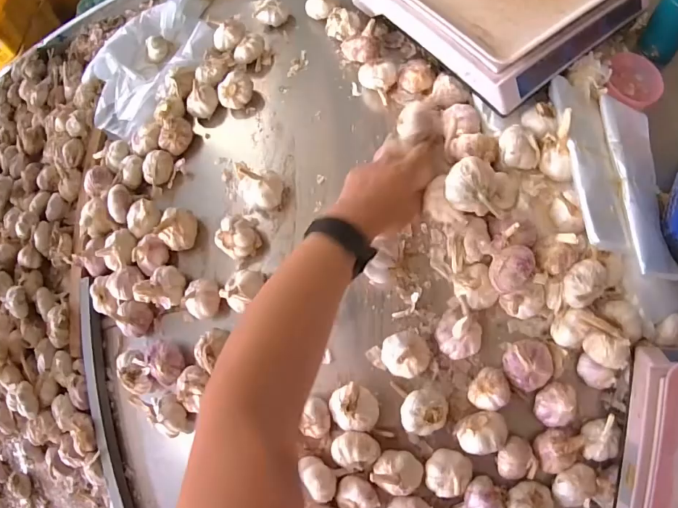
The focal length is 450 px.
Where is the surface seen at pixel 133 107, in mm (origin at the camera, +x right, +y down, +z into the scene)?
(-344, -221, 631)

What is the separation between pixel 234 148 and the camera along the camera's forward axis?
619mm

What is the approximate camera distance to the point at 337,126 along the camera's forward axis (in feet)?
1.941

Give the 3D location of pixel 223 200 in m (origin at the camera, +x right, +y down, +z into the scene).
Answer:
(-0.164, -0.071, 0.602)

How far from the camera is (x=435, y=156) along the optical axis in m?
0.527

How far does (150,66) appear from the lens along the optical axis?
69.6 cm

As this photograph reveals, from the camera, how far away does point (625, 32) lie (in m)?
0.532

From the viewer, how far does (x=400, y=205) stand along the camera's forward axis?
0.467m

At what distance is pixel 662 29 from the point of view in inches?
17.92

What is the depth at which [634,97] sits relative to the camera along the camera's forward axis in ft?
1.662

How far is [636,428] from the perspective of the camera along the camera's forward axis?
0.357 metres
